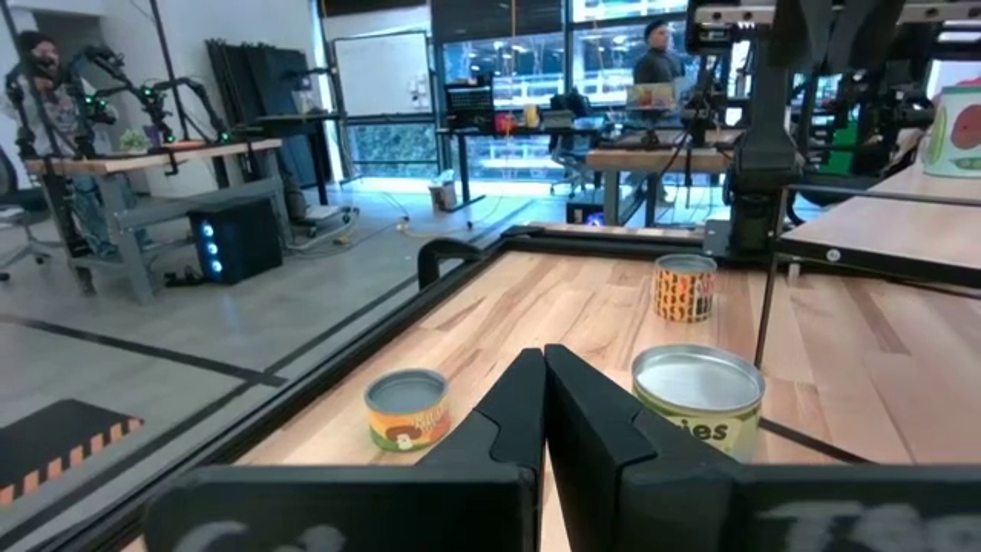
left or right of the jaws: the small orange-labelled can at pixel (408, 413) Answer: left
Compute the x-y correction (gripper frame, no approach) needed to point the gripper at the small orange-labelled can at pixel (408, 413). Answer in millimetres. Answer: left 73 / down 155
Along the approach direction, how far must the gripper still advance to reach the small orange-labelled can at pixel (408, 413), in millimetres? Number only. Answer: 205
